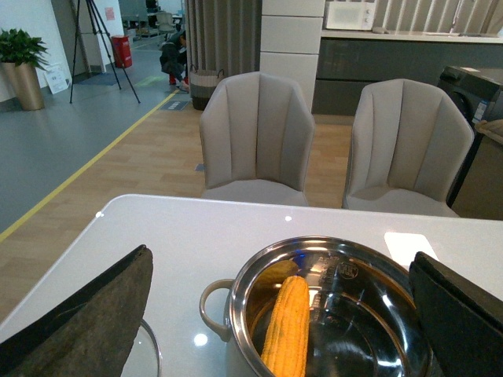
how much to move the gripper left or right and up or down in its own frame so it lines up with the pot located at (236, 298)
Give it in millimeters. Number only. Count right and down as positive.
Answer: [-26, 222]
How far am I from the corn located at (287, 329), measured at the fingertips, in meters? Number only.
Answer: 0.288
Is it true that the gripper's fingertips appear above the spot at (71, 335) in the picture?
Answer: yes
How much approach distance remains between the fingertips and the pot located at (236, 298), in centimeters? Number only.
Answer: 17.9
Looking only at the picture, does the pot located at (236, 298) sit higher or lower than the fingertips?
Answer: lower
